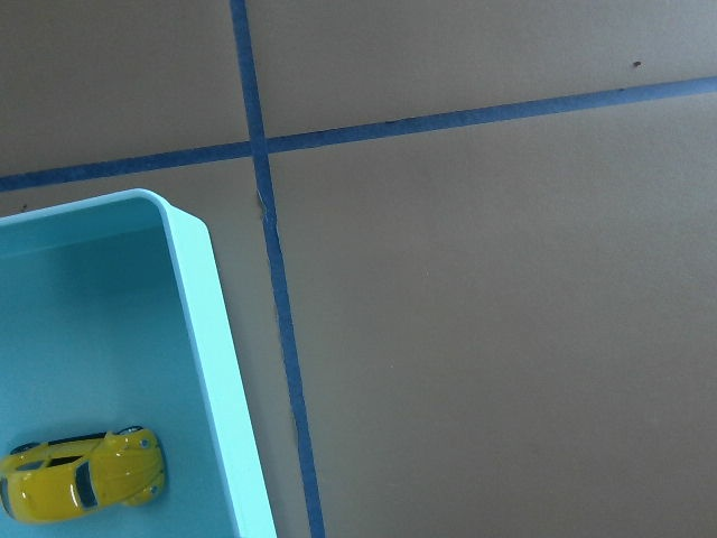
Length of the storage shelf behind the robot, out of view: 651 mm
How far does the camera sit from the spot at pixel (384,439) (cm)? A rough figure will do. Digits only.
36

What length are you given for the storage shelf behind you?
The storage shelf is 651 mm long.

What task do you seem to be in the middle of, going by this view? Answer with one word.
Sorting

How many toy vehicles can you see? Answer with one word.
One

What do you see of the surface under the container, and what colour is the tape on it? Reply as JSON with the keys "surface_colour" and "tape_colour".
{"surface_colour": "greyish brown", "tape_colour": "blue"}

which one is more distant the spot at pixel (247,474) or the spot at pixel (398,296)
spot at pixel (398,296)

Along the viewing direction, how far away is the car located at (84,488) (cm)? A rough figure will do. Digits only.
32

